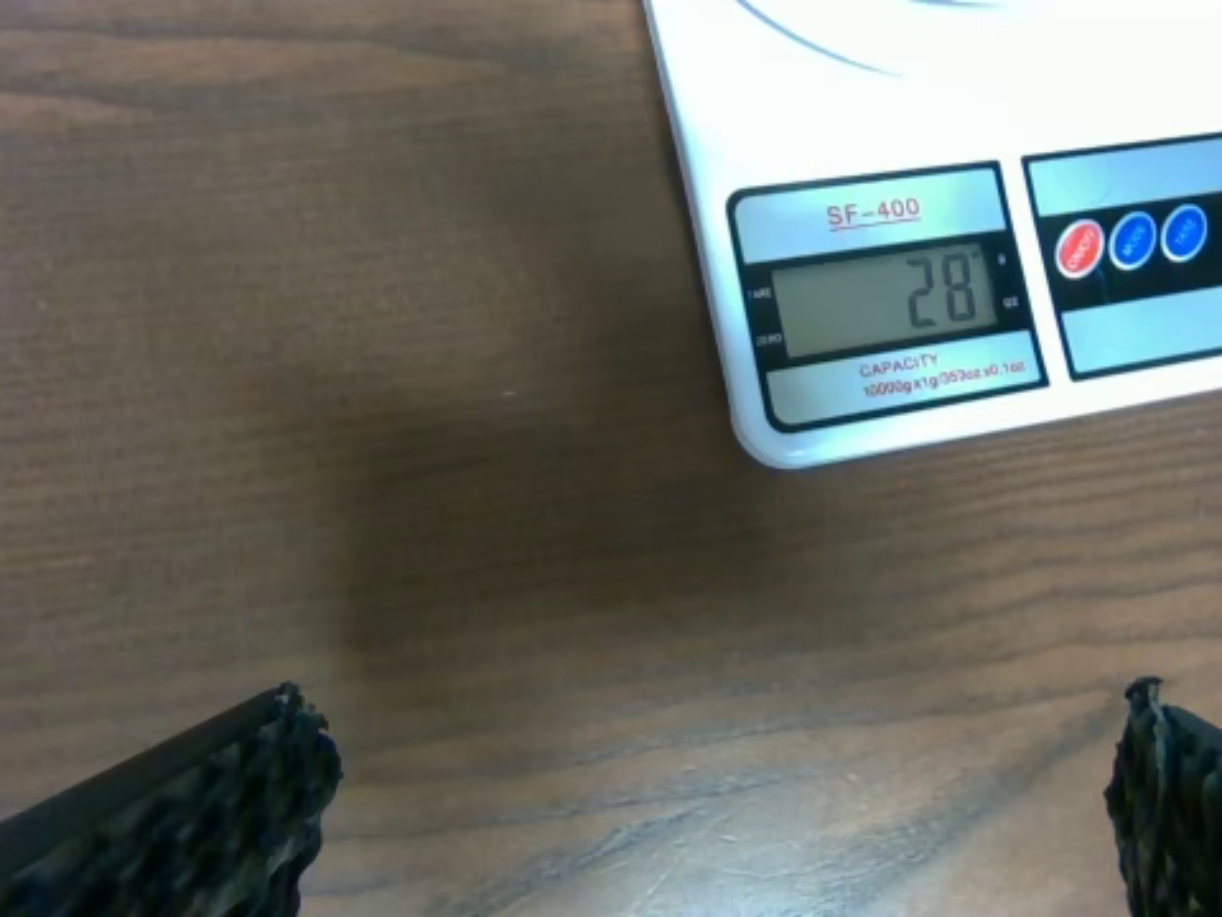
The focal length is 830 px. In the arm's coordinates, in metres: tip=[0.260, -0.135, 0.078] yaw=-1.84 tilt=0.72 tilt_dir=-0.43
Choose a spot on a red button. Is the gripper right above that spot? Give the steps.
Red button: pixel (1083, 245)
Going straight down, the gripper lands at: (665, 716)
Error right in the image ≈ 0.096 m
Error up in the image ≈ 0.108 m
Image right, in the arm's axes = (cos(yaw), sin(yaw)) = (cos(-1.84), sin(-1.84)) = (-0.266, -0.964)
Image up, in the arm's axes = (-sin(yaw), cos(yaw)) = (0.964, -0.266)
Move = error right × image right + error up × image up = 0.096 × (-0.266, -0.964) + 0.108 × (0.964, -0.266) = (0.079, -0.121) m
New position = tip + move = (0.260, -0.135) + (0.079, -0.121) = (0.339, -0.256) m
Length of the move = √(0.079² + (-0.121)²) = 0.145 m
Lined up (within 0.02 m)? 0.145 ≥ 0.02, so no
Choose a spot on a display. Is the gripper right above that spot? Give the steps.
Display: pixel (907, 294)
Going straight down, the gripper lands at: (665, 716)
Error right in the image ≈ 0.052 m
Error up in the image ≈ 0.093 m
Image right, in the arm's axes = (cos(yaw), sin(yaw)) = (cos(-1.84), sin(-1.84)) = (-0.266, -0.964)
Image up, in the arm's axes = (-sin(yaw), cos(yaw)) = (0.964, -0.266)
Move = error right × image right + error up × image up = 0.052 × (-0.266, -0.964) + 0.093 × (0.964, -0.266) = (0.076, -0.075) m
New position = tip + move = (0.260, -0.135) + (0.076, -0.075) = (0.336, -0.210) m
Length of the move = √(0.076² + (-0.075)²) = 0.107 m
Lined up (within 0.02 m)? 0.107 ≥ 0.02, so no
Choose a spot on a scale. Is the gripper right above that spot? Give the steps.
Scale: pixel (986, 177)
Going straight down, the gripper lands at: (665, 716)
Error right in the image ≈ 0.071 m
Error up in the image ≈ 0.123 m
Image right, in the arm's axes = (cos(yaw), sin(yaw)) = (cos(-1.84), sin(-1.84)) = (-0.266, -0.964)
Image up, in the arm's axes = (-sin(yaw), cos(yaw)) = (0.964, -0.266)
Move = error right × image right + error up × image up = 0.071 × (-0.266, -0.964) + 0.123 × (0.964, -0.266) = (0.100, -0.101) m
New position = tip + move = (0.260, -0.135) + (0.100, -0.101) = (0.360, -0.236) m
Length of the move = √(0.100² + (-0.101)²) = 0.142 m
Lined up (within 0.02 m)? 0.142 ≥ 0.02, so no
